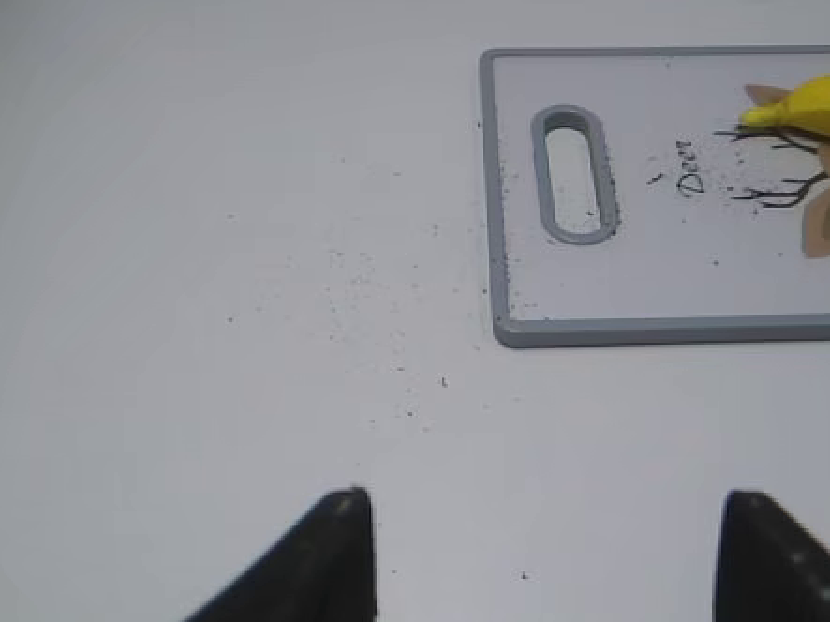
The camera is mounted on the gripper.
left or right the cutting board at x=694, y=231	right
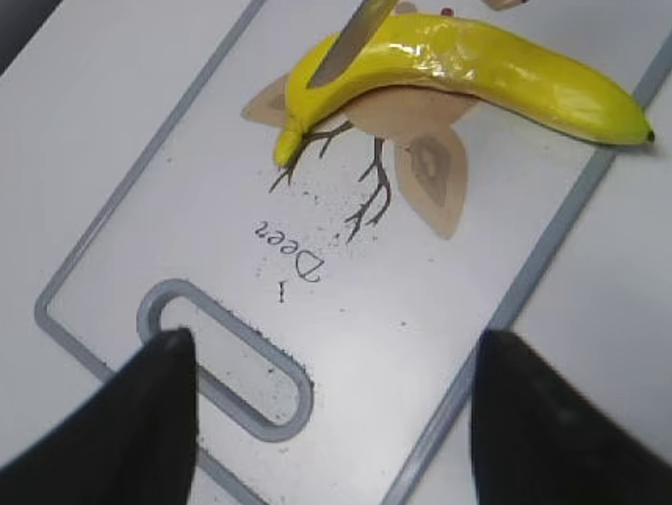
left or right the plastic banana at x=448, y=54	right
